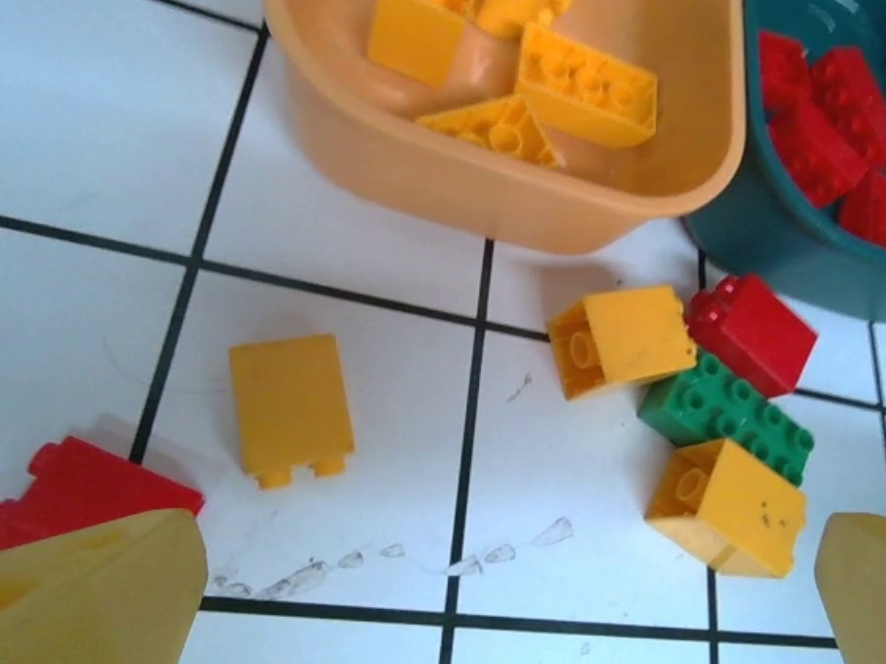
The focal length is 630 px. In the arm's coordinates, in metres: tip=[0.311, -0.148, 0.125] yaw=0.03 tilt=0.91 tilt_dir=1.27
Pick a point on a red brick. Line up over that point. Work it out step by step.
Red brick: at (87, 486)
Spot straight below the gripper: (367, 554)
Error right in the picture ≈ -0.077 m
Error up in the picture ≈ 0.015 m
Picture right, in the arm's axes = (cos(yaw), sin(yaw)) = (cos(0.03), sin(0.03)) = (1.000, 0.030)
Picture up, in the arm's axes = (-sin(yaw), cos(yaw)) = (-0.030, 1.000)
Move = error right × picture right + error up × picture up = -0.077 × (1.000, 0.030) + 0.015 × (-0.030, 1.000) = (-0.077, 0.013) m
New position = tip + move = (0.311, -0.148) + (-0.077, 0.013) = (0.234, -0.135) m
Length of the move = √((-0.077)² + 0.013²) = 0.078 m
Lined up before moving (within 0.02 m)? 0.078 ≥ 0.02, so no
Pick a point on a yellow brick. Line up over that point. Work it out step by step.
Yellow brick: at (292, 404)
Spot straight below the gripper: (367, 554)
Error right in the picture ≈ -0.029 m
Error up in the picture ≈ 0.042 m
Picture right, in the arm's axes = (cos(yaw), sin(yaw)) = (cos(0.03), sin(0.03)) = (1.000, 0.030)
Picture up, in the arm's axes = (-sin(yaw), cos(yaw)) = (-0.030, 1.000)
Move = error right × picture right + error up × picture up = -0.029 × (1.000, 0.030) + 0.042 × (-0.030, 1.000) = (-0.030, 0.041) m
New position = tip + move = (0.311, -0.148) + (-0.030, 0.041) = (0.281, -0.107) m
Length of the move = √((-0.030)² + 0.041²) = 0.051 m
Lined up before moving (within 0.02 m)? 0.051 ≥ 0.02, so no
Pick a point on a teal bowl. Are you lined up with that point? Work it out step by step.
Teal bowl: at (789, 257)
Spot straight below the gripper: (367, 554)
Error right in the picture ≈ 0.149 m
Error up in the picture ≈ 0.110 m
Picture right, in the arm's axes = (cos(yaw), sin(yaw)) = (cos(0.03), sin(0.03)) = (1.000, 0.030)
Picture up, in the arm's axes = (-sin(yaw), cos(yaw)) = (-0.030, 1.000)
Move = error right × picture right + error up × picture up = 0.149 × (1.000, 0.030) + 0.110 × (-0.030, 1.000) = (0.146, 0.114) m
New position = tip + move = (0.311, -0.148) + (0.146, 0.114) = (0.457, -0.034) m
Length of the move = √(0.146² + 0.114²) = 0.185 m
Lined up (within 0.02 m)? 0.185 ≥ 0.02, so no
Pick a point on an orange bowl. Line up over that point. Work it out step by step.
Orange bowl: at (505, 210)
Spot straight below the gripper: (367, 554)
Error right in the picture ≈ 0.030 m
Error up in the picture ≈ 0.106 m
Picture right, in the arm's axes = (cos(yaw), sin(yaw)) = (cos(0.03), sin(0.03)) = (1.000, 0.030)
Picture up, in the arm's axes = (-sin(yaw), cos(yaw)) = (-0.030, 1.000)
Move = error right × picture right + error up × picture up = 0.030 × (1.000, 0.030) + 0.106 × (-0.030, 1.000) = (0.027, 0.107) m
New position = tip + move = (0.311, -0.148) + (0.027, 0.107) = (0.338, -0.041) m
Length of the move = √(0.027² + 0.107²) = 0.110 m
Lined up before moving (within 0.02 m)? 0.110 ≥ 0.02, so no
